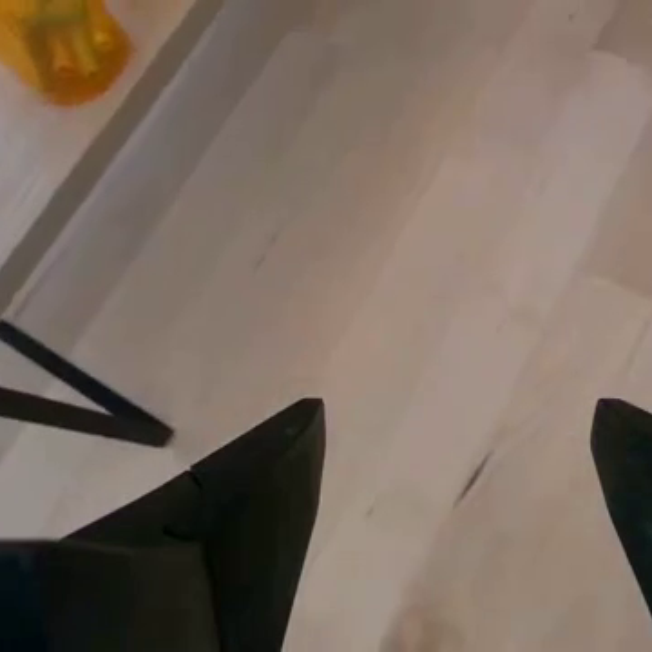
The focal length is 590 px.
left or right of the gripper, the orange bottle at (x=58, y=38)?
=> left
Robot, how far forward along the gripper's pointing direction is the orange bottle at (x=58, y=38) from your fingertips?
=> approximately 111 mm
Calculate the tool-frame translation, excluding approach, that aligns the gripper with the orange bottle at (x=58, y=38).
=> 120 mm left, 80 mm up
